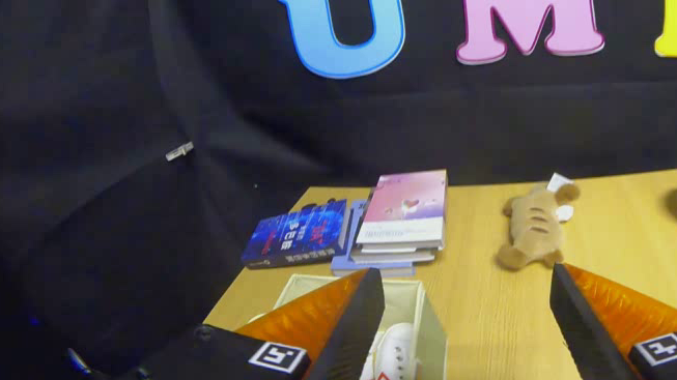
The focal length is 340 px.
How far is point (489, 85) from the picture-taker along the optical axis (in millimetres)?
699

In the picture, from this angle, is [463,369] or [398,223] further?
[398,223]

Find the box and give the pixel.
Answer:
[430,352]

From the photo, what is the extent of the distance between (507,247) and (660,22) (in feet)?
2.350

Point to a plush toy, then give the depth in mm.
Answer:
[534, 226], 532 mm

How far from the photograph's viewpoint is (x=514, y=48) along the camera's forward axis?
24.46 inches

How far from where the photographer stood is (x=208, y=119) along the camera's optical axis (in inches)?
42.39

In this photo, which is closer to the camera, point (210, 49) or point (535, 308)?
point (535, 308)

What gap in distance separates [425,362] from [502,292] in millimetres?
250

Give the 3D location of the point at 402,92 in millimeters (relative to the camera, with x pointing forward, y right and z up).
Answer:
(797, 151, 275)

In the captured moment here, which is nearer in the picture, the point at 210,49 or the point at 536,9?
the point at 536,9

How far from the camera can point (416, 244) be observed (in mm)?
578

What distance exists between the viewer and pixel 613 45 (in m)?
0.513

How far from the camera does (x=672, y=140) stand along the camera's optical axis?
0.571 metres

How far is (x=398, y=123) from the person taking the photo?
85.5 centimetres

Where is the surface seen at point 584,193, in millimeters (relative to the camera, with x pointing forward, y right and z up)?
(637, 555, -27)

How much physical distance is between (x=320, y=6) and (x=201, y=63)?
474mm

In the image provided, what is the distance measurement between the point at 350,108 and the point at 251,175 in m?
0.479

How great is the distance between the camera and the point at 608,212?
1.817ft
